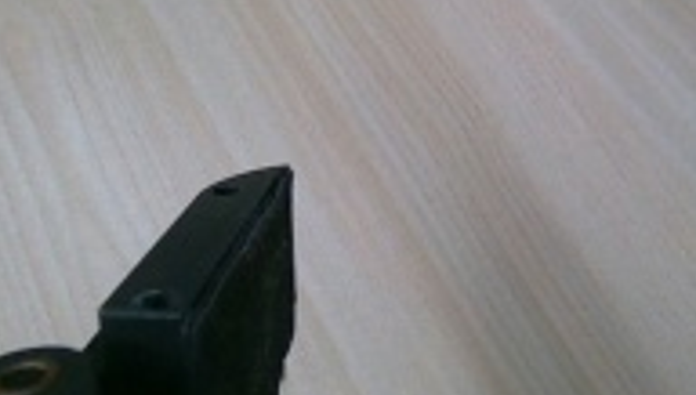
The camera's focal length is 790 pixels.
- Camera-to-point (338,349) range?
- 0.17 m
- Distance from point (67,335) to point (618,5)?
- 0.15 m
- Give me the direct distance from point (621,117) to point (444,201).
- 0.04 m
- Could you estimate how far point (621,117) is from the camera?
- 0.17 m
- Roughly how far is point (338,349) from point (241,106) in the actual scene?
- 0.06 m
